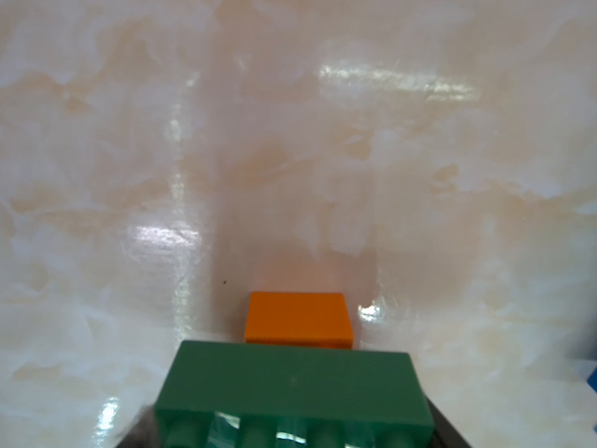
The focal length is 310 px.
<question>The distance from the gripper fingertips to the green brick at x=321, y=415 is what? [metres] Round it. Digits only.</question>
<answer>0.03</answer>
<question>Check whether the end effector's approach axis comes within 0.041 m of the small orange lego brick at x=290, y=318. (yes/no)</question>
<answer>yes</answer>
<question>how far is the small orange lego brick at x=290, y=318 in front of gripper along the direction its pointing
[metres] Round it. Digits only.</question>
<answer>0.01</answer>
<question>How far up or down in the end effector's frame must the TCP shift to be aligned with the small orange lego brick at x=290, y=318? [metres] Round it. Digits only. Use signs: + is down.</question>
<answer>-0.02</answer>
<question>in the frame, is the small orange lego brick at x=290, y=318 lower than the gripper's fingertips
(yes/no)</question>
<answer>no</answer>
